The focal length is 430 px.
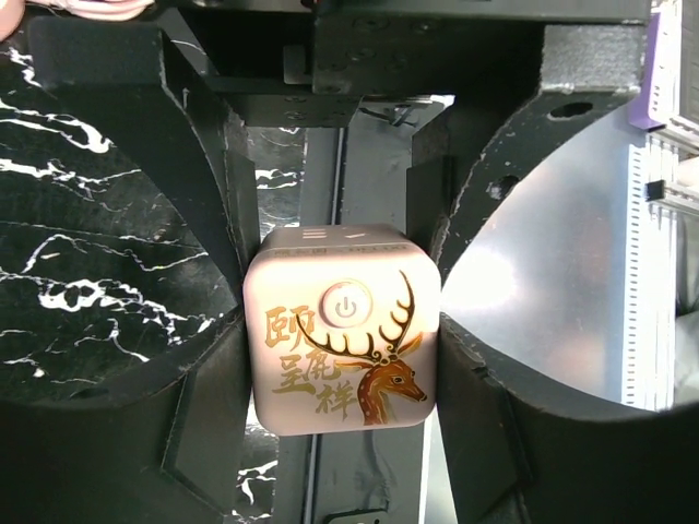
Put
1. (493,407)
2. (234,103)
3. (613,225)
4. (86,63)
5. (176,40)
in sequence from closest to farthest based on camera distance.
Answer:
(493,407) → (86,63) → (234,103) → (176,40) → (613,225)

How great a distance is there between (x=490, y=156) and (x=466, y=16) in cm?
3.6

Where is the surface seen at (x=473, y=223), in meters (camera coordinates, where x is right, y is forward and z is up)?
(0.037, 0.128, 0.013)

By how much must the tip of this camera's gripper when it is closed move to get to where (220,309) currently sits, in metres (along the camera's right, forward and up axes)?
(-0.116, 0.234, -0.020)

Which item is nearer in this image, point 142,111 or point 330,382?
point 142,111

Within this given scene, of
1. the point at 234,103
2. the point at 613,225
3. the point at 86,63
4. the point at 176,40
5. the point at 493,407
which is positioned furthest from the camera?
the point at 613,225

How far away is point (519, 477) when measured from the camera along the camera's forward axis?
0.030 meters

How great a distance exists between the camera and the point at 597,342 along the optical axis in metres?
0.597

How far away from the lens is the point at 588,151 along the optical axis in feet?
1.981

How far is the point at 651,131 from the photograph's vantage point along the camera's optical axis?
0.654 m

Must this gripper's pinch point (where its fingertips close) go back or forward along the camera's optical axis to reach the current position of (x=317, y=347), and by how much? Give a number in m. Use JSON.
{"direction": "back", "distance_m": 0.026}

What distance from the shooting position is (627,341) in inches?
24.61

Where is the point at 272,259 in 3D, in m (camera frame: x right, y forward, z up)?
(-0.022, 0.121, 0.002)

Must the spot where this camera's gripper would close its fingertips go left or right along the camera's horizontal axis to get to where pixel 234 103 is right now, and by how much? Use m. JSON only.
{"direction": "left", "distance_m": 0.033}

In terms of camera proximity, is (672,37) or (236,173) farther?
(672,37)

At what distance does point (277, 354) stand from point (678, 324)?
79.9cm

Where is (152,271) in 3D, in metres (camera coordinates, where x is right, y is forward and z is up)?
(-0.169, 0.361, -0.004)

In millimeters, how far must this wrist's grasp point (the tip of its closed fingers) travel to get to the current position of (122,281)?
275

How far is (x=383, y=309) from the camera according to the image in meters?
0.123

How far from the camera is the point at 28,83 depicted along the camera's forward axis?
12.96 inches

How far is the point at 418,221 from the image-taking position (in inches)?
5.99

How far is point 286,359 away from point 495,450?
0.223 feet

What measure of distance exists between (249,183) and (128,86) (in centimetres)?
7.3

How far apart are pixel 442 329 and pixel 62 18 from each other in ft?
0.363

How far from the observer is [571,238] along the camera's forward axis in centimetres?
58.2

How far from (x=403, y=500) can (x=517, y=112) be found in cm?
7.6

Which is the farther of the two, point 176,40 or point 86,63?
point 176,40
